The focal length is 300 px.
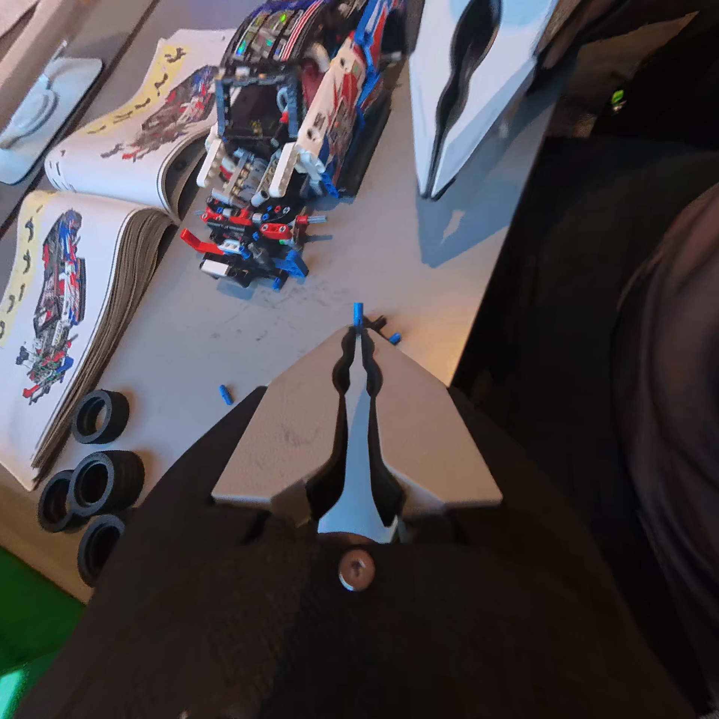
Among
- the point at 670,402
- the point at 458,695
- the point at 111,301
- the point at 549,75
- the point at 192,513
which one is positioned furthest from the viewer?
the point at 111,301

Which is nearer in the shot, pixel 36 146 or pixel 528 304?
pixel 528 304

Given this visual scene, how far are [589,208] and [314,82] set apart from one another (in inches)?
10.07

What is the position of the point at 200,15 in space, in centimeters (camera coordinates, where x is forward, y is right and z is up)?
(40.1, -21.2, 45.7)

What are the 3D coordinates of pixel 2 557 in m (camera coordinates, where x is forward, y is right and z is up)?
(0.232, -0.275, -0.153)

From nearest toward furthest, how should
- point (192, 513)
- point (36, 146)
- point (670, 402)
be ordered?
1. point (192, 513)
2. point (670, 402)
3. point (36, 146)

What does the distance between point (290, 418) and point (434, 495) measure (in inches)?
1.65

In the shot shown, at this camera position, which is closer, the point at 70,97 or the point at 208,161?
the point at 208,161

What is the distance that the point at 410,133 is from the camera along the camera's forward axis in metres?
0.245

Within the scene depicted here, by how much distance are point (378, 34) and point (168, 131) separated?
0.727 feet

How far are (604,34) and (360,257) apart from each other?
22.5cm

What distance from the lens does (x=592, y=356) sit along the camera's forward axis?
237 mm

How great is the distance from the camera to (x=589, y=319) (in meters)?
0.245

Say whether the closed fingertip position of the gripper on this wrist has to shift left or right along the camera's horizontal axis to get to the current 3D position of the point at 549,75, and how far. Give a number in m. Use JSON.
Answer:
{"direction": "right", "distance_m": 0.140}

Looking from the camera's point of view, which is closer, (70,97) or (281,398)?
(281,398)

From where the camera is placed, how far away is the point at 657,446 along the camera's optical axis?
0.188m

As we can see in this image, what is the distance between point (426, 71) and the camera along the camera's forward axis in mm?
149

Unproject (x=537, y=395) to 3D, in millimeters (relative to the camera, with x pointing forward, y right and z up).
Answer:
(244, 144, -29)

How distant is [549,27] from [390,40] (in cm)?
19.2

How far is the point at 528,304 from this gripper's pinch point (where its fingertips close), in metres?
0.195

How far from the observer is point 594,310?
0.246m

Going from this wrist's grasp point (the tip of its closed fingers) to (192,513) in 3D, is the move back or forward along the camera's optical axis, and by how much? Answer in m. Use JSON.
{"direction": "back", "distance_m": 0.091}

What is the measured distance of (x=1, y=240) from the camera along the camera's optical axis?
1.261ft

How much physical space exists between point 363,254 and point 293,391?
162 mm

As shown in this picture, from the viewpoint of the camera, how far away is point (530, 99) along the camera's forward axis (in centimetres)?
22.2

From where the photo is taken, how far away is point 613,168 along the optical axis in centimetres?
27.7

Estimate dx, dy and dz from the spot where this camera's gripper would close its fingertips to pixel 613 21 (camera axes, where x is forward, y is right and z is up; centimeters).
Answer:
(4.4, 16.5, 20.5)
